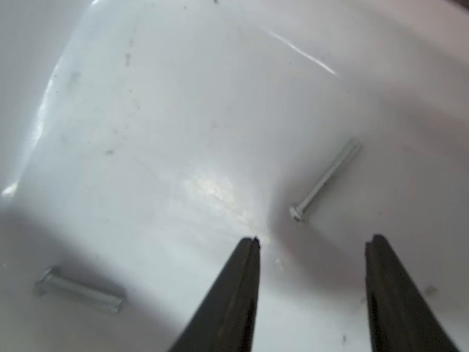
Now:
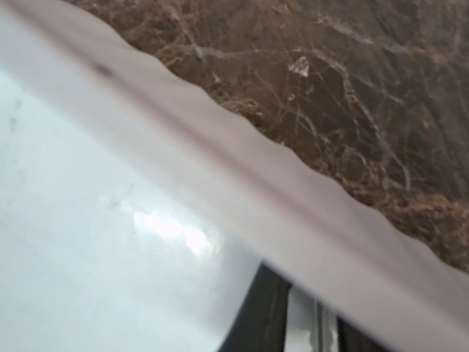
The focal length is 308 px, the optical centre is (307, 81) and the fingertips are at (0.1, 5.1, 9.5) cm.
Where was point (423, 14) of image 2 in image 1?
out of view
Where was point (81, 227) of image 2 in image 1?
[185, 146]
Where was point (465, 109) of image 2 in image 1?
out of view
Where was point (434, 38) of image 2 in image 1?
out of view
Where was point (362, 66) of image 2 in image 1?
out of view
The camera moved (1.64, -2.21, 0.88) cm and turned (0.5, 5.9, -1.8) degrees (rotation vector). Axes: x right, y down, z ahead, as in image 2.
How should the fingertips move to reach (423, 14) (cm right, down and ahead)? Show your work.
Match in image 1: out of view, so can't triangulate
Estimated depth ≈ 9.9 cm
Right of the camera = (x - centre x) · depth / focal length = (423 - 307) · 9.9 / 308 = 3.7 cm
Down from the camera = (y - centre y) · depth / focal length = (14 - 81) · 9.9 / 308 = -2.2 cm
Offset = (right, down, depth) - fingertips = (3.7, -2.2, 9.9) - (0.1, 5.1, 9.5) = (3.6, -7.3, 0.4) cm
Between the fingers? no
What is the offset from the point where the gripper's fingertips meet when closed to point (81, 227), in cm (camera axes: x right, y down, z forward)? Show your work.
Match in image 1: (185, 146)
Lens distortion: small
Corrected for the turn = (185, 146) rotated by (-0.5, -5.9, 1.8) degrees = (144, 147)
Disparity in y = 147 - 227 = -80 px
Pixels from centre = 147 - 81 = 66 px
Depth = (focal length · move down - pixels from centre · move ahead) / disparity = (308 · (-2.21) - 66 · 0.88) / (-80) = (-680.68 - 58.08) / (-80) = -738.76 / (-80) = 9.2 cm
Right of the camera ≈ -6.8 cm
Down from the camera ≈ 4.1 cm
Offset = (right, down, depth) - fingertips = (-6.8, 4.1, 9.2) - (0.1, 5.1, 9.5) = (-6.9, -1.0, -0.3) cm
Between the fingers? no
